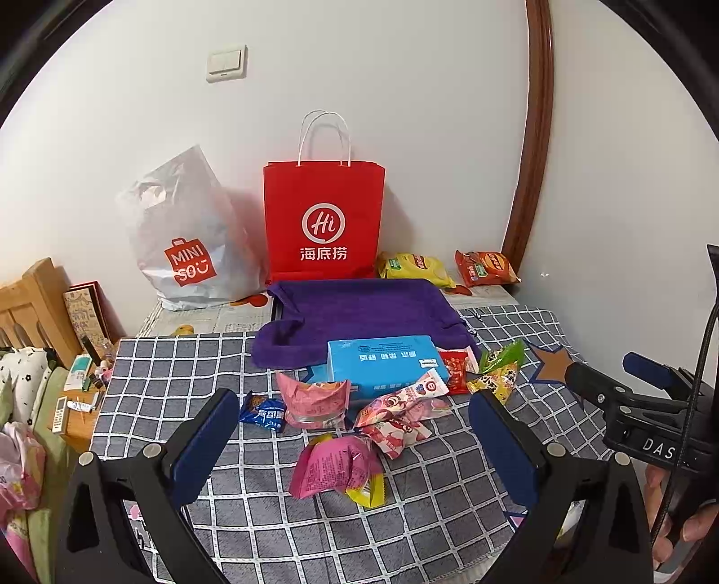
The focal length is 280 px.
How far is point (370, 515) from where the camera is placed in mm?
238

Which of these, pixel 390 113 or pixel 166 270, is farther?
pixel 390 113

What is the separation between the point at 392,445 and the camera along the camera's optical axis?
0.295 m

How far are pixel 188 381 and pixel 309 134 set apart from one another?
20.90 inches

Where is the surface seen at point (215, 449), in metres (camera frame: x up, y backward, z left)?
(-0.048, -0.079, 0.048)

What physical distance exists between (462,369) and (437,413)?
3.88 inches

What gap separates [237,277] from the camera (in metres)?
0.520

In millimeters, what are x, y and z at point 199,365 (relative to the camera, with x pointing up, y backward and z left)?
(-87, -390, 250)

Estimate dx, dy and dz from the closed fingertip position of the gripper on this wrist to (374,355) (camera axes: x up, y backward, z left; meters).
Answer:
(-0.023, -0.235, -0.027)

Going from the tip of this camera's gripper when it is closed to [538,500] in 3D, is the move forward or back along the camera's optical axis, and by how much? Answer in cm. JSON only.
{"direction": "back", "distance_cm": 8.5}

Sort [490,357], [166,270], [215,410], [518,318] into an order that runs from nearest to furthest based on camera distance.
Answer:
[215,410] → [490,357] → [166,270] → [518,318]

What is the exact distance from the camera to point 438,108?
50.3cm

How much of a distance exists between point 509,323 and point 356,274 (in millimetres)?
357

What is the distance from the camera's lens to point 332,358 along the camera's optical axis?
36.0 cm

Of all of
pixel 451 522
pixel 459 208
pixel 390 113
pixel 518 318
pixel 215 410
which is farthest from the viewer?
pixel 459 208

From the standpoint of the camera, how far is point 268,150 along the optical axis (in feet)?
1.633

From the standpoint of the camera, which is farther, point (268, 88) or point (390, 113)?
point (390, 113)

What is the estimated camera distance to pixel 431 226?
69.2 cm

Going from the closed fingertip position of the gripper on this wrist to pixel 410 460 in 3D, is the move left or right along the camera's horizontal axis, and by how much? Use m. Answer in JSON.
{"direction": "right", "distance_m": 0.067}

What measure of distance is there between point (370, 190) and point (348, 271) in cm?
17.8

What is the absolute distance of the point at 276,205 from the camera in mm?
479

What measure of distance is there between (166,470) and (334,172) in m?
0.506

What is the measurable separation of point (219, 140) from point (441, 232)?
1.974 feet

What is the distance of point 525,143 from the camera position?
1.872ft

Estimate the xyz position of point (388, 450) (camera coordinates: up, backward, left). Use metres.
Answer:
(-0.161, -0.291, -0.040)

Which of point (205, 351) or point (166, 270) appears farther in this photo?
point (166, 270)

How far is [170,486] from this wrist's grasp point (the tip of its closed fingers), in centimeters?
9.4
